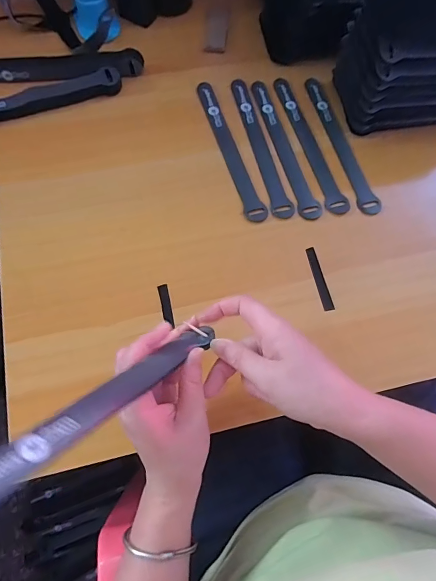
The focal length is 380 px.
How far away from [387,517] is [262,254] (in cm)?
26.6

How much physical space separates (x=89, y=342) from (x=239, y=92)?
369mm

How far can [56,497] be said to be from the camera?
73.0cm

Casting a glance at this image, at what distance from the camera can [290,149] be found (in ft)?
1.519

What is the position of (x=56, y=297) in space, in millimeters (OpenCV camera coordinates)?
(-165, 7, 384)

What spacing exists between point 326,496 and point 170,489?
0.158 m

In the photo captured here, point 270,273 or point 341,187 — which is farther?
point 341,187

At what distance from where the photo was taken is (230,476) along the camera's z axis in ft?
1.287

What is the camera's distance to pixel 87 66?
483 mm

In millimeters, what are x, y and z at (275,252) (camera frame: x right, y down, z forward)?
(62, -41, 406)

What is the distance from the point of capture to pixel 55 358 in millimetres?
363

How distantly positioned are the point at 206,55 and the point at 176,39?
0.178 feet

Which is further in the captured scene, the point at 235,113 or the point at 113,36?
the point at 113,36

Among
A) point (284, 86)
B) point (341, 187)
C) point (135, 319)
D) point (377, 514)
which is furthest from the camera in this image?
point (284, 86)

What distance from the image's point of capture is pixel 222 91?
492 millimetres

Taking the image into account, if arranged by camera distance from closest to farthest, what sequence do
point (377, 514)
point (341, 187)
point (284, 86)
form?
point (377, 514) → point (341, 187) → point (284, 86)

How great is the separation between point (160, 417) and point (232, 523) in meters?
0.184

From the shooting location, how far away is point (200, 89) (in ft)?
1.606

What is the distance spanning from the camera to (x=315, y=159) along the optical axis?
0.459m

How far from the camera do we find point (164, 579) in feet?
0.884

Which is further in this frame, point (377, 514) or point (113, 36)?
point (113, 36)

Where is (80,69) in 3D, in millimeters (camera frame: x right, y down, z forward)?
(-177, -283, 483)

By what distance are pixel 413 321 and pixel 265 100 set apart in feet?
1.077
